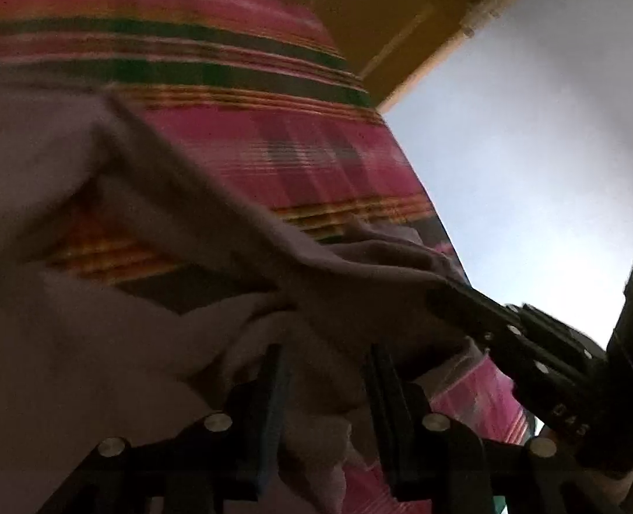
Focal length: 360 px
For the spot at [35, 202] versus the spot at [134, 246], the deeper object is the spot at [134, 246].
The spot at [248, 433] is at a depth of 80 mm.
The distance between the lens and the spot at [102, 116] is 163 mm.
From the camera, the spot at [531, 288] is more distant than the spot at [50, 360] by 867 mm.
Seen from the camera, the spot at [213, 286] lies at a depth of 214 mm.
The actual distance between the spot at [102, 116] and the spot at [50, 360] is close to 131 mm.
